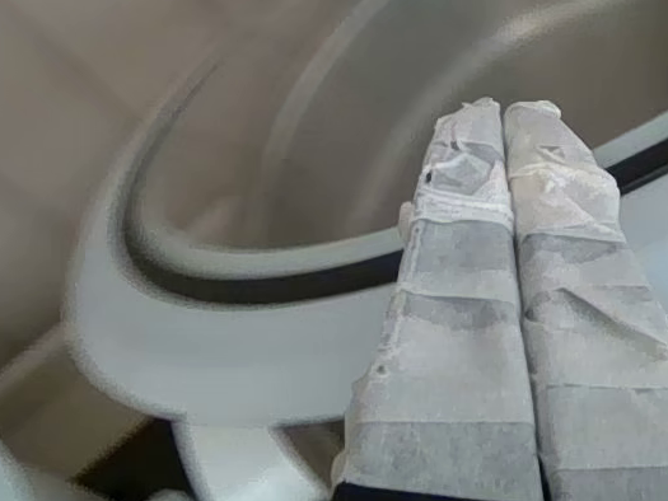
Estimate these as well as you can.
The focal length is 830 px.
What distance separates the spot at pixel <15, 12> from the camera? About 41.2 cm.
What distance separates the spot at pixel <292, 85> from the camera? About 37.2 cm.
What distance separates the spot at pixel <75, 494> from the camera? About 39.5 cm.
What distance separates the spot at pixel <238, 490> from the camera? About 31.3 cm.
